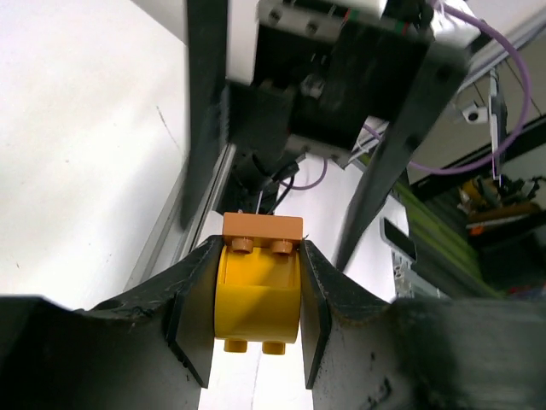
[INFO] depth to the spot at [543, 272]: 139.3 in
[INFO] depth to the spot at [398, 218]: 39.1 in
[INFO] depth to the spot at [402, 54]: 6.5 in
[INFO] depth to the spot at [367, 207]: 6.9 in
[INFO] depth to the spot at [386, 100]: 7.2 in
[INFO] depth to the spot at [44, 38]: 19.3 in
